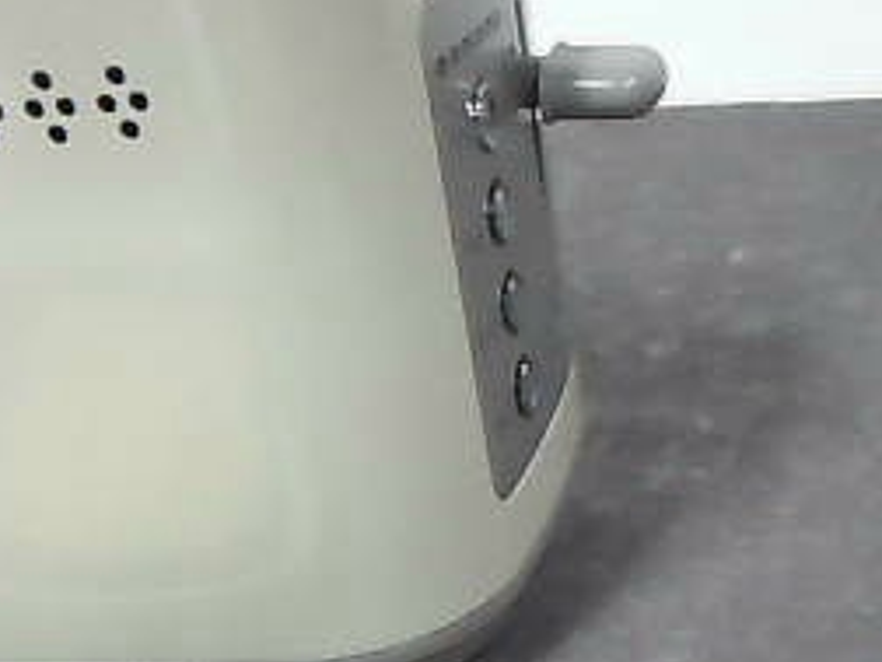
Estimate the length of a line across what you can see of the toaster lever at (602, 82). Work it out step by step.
Physical size ≈ 3.1 cm
Opposite edges: (537, 82), (666, 82)
Size in pixels = 666 − 537 = 129 px
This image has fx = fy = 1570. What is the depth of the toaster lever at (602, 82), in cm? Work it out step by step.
Distance = focal length × physical size ÷ size in pixels = 1570 × 3.1 ÷ 129 = 37.7 cm
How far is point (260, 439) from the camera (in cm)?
31.7
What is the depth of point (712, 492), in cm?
44.0
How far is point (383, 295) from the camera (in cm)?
31.1
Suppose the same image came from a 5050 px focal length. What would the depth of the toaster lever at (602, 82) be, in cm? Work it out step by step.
Distance = focal length × physical size ÷ size in pixels = 5050 × 3.1 ÷ 129 = 121.4 cm
